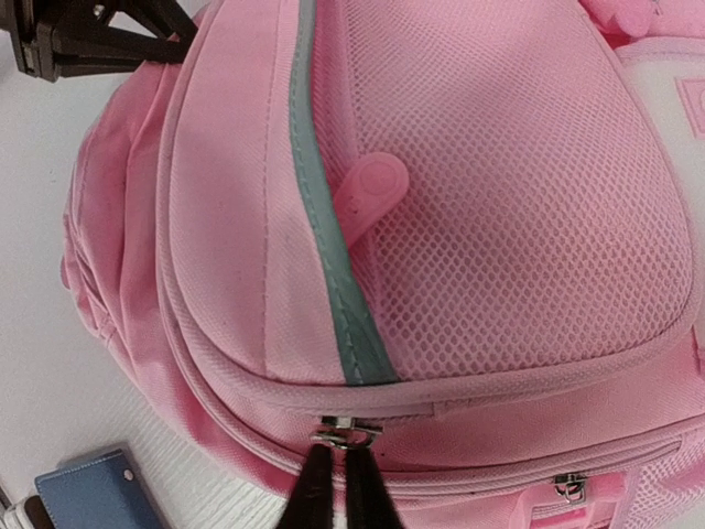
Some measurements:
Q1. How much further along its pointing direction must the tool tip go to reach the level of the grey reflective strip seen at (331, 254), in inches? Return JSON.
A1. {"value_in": 1}

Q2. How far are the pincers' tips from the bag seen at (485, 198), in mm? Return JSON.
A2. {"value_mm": 79}

